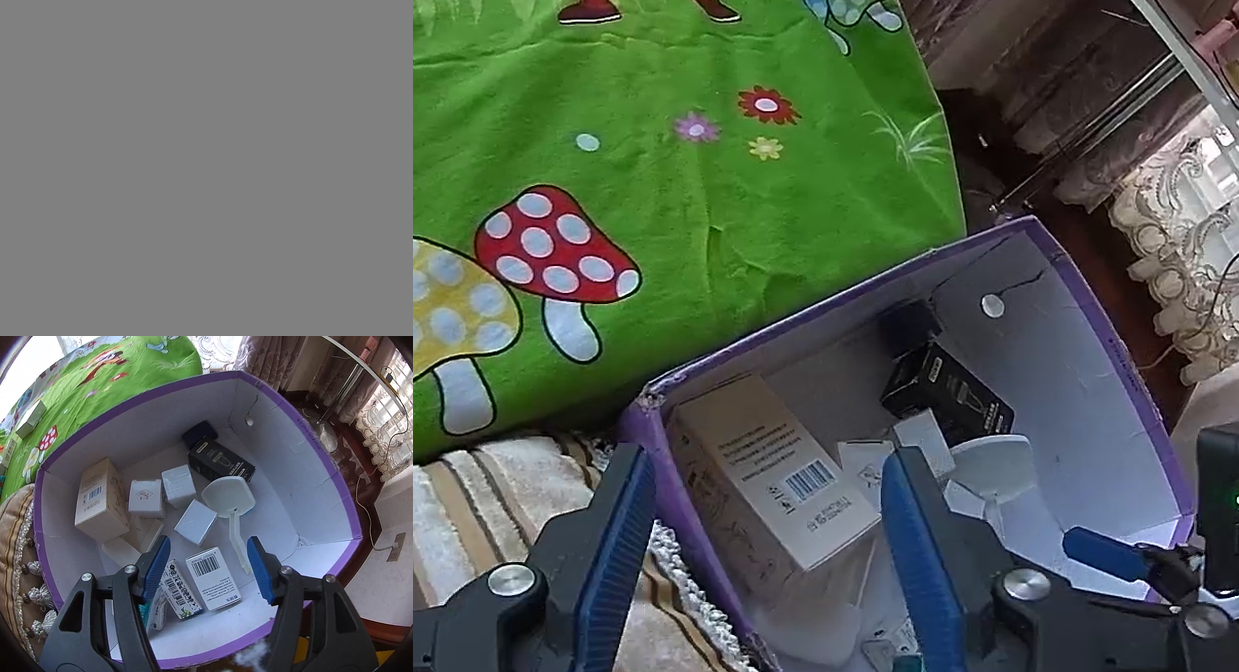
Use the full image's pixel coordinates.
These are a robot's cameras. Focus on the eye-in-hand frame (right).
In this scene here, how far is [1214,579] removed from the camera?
193 millimetres

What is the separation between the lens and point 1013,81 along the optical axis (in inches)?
62.70

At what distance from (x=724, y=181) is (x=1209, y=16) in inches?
57.51

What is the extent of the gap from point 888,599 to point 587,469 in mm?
217

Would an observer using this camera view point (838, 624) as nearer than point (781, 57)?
Yes

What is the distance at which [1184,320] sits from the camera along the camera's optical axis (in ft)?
5.066

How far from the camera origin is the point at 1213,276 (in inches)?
57.38

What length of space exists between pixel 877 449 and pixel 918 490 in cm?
23.8

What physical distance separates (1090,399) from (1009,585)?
37.4 cm

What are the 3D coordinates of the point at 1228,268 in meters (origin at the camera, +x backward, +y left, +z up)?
(-1.393, -1.046, 0.153)

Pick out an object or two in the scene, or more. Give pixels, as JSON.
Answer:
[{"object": "purple box", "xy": [1136, 365]}]

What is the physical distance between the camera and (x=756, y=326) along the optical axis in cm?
25.7

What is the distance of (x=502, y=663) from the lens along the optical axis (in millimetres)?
60

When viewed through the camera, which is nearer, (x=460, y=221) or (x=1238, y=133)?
(x=460, y=221)

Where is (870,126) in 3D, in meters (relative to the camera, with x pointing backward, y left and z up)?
(-0.343, -0.027, 0.117)

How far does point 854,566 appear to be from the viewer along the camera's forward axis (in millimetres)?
332

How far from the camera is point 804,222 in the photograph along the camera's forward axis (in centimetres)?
29.1

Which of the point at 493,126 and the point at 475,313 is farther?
the point at 493,126
